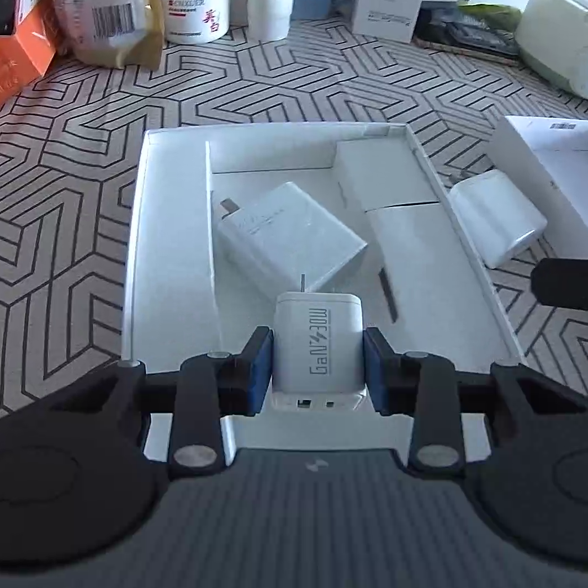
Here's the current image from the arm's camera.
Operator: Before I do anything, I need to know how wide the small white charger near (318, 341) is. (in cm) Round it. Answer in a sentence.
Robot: Width-wise, the small white charger near (318, 341) comes in at 3 cm.
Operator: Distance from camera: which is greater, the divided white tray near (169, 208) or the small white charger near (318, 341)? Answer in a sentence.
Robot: Between the small white charger near (318, 341) and the divided white tray near (169, 208), the one that lies farther from the camera is the divided white tray.
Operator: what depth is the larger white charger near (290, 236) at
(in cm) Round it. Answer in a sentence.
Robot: In this image, the depth of the larger white charger near (290, 236) is roughly 21 cm.
